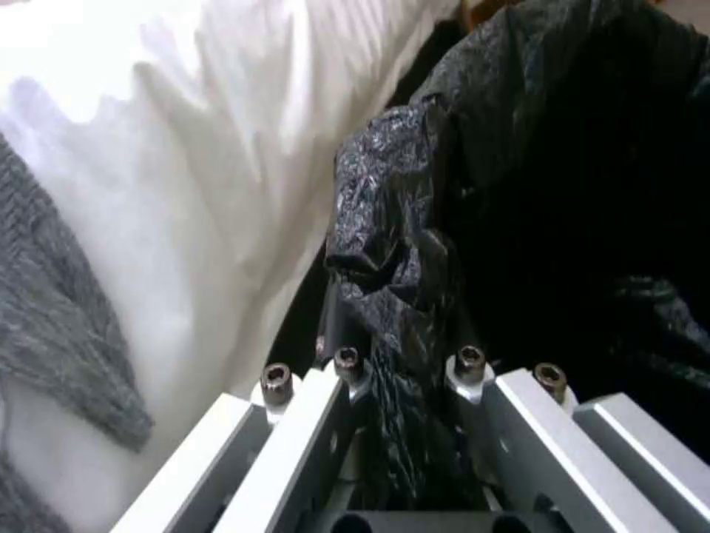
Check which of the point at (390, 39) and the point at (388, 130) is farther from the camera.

The point at (390, 39)

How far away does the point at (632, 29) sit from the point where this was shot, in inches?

5.5 inches

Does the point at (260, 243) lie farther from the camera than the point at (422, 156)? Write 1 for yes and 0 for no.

1

